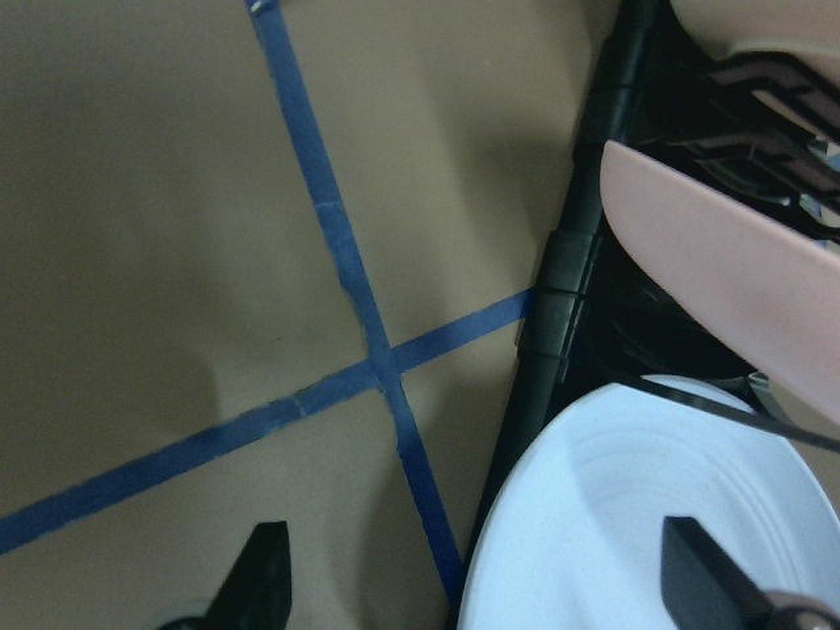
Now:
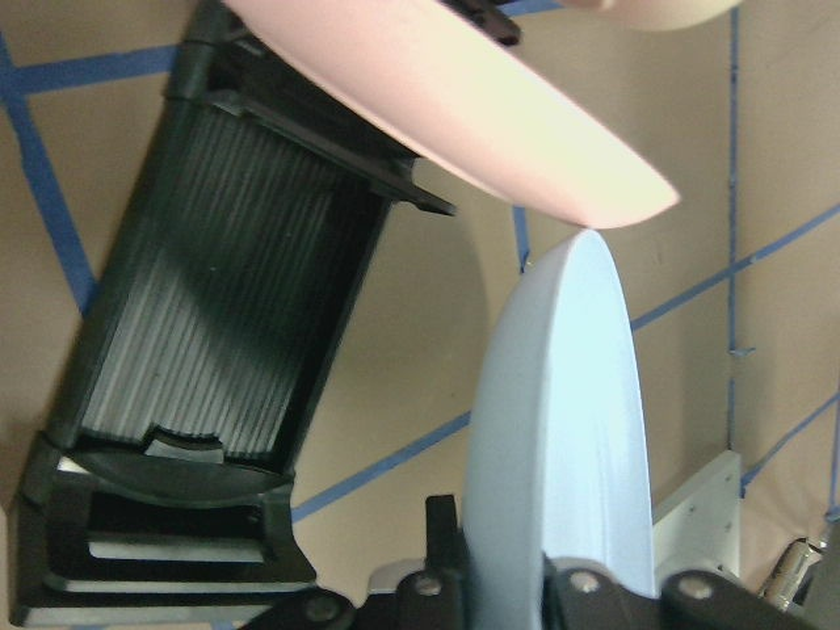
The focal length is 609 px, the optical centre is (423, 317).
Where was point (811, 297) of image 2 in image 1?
out of view
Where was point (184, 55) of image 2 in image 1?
[545, 303]
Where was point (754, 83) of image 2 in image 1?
out of view
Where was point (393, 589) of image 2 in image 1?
on the gripper
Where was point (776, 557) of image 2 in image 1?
out of view
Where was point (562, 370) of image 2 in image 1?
out of view
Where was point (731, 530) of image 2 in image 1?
out of view
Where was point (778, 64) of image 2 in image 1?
out of view
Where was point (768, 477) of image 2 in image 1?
out of view
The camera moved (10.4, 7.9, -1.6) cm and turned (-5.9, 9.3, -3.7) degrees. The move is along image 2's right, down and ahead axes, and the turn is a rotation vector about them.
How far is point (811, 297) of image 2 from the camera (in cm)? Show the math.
In image 1: out of view, so can't triangulate
Depth by eye ≈ 64.8 cm
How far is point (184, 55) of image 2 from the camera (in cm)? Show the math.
In image 1: (545, 303)
Lens distortion: small
Corrected for the turn = (545, 303) rotated by (5.9, -9.3, 3.7) degrees = (448, 245)
Shift in x = 448 − 184 = 264 px
Pixels from centre = 448 − 423 = 25 px
Depth = (focal length × move right − pixels from centre × move ahead) ÷ shift = (609 × 10.4 − 25 × (-1.6)) ÷ 264 = (6333.6 − (-40)) ÷ 264 = 6373.6 ÷ 264 = 24.1 cm
